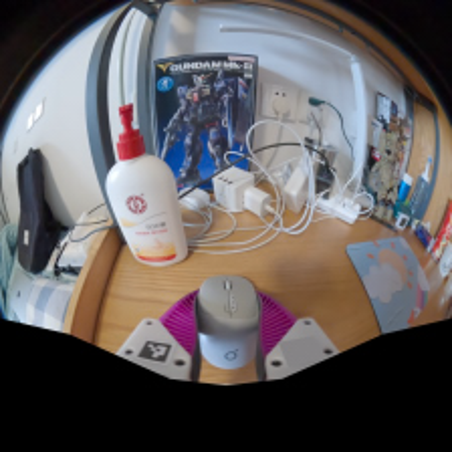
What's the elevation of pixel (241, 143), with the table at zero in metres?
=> It's 0.11 m up.
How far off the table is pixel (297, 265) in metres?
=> It's 0.00 m up.
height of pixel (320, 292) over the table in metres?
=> It's 0.00 m up.
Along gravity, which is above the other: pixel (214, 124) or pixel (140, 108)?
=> It's pixel (140, 108).
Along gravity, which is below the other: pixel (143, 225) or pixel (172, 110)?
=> Pixel (143, 225) is lower.
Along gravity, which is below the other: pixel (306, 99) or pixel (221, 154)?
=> Pixel (221, 154) is lower.
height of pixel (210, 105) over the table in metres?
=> Its height is 0.19 m.
